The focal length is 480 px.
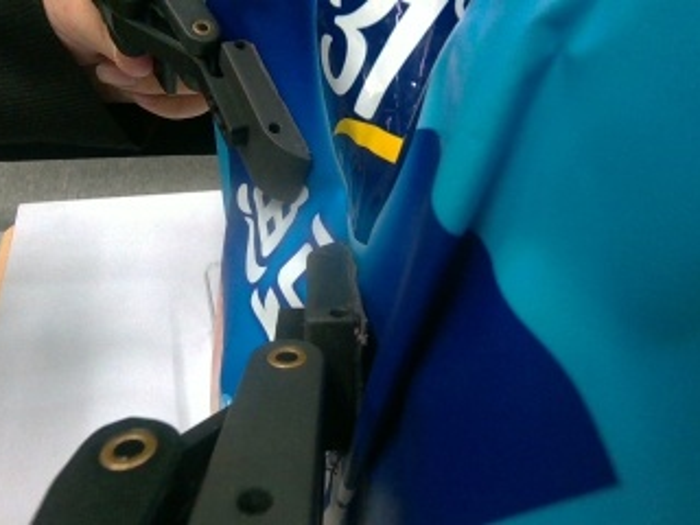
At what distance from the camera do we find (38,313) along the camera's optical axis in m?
0.407

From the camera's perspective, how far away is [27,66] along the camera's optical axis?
20.5cm

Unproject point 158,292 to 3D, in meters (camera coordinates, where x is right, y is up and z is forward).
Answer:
(-0.184, -0.028, 0.444)

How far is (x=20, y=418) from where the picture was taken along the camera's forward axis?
0.341m

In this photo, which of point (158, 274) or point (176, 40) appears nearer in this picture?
point (176, 40)

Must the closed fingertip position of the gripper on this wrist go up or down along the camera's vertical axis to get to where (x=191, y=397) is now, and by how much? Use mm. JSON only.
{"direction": "down", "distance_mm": 103}

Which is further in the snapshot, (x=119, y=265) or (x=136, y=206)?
(x=136, y=206)

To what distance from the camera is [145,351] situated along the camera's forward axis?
399 mm

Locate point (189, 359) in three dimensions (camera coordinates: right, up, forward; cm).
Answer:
(-13.9, -8.4, 40.0)

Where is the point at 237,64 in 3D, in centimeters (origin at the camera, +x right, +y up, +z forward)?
(-3.1, 5.3, 12.6)

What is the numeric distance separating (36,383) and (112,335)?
6.8cm

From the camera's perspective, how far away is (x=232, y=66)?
0.126 metres

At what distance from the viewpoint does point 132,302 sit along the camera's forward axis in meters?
0.431

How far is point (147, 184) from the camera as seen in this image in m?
1.487

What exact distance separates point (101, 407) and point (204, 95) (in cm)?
31.4

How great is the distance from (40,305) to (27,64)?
28.1cm

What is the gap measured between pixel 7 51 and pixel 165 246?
299 millimetres

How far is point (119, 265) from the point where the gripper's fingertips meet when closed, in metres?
0.416

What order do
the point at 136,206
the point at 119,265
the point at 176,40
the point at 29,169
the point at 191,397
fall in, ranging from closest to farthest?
the point at 176,40 → the point at 191,397 → the point at 119,265 → the point at 136,206 → the point at 29,169

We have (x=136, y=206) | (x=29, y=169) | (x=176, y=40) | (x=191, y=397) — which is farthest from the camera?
(x=29, y=169)

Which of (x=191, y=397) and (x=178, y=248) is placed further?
(x=178, y=248)

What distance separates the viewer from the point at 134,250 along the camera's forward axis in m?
0.476

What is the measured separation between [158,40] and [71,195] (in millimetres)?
1526

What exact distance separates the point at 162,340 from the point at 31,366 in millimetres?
105

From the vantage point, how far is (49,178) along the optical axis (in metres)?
1.470

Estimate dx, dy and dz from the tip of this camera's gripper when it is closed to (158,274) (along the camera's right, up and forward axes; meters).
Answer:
(-0.191, -0.005, 0.347)
